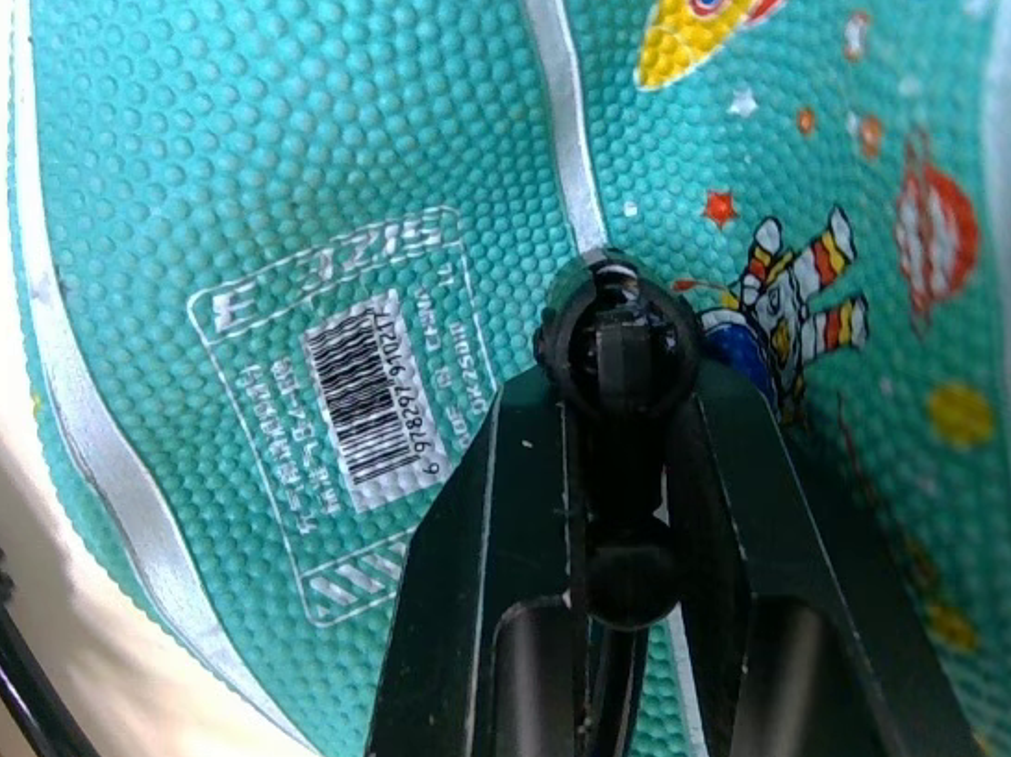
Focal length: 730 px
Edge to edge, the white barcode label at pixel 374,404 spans 1.3 centimeters.
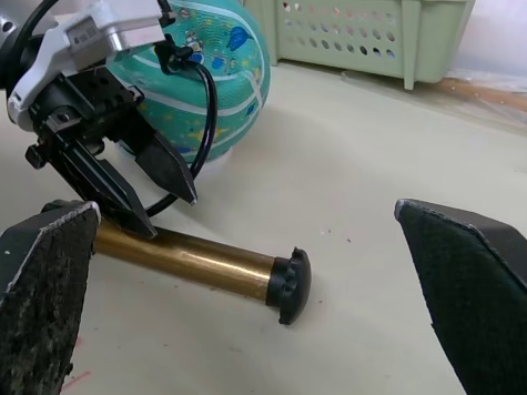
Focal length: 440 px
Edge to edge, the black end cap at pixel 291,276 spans 2.5 centimeters.
